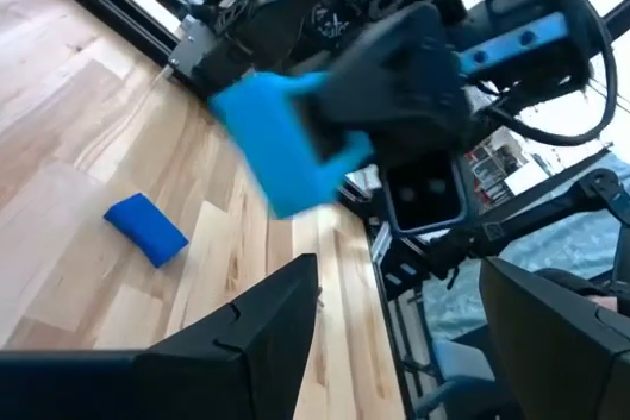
can u tell if the blue block near x=136, y=217 is left or right of gripper
Answer: left
Given the gripper's current pointing direction, how far ahead of the fingertips is the blue block near x=136, y=217?
Answer: 20 cm
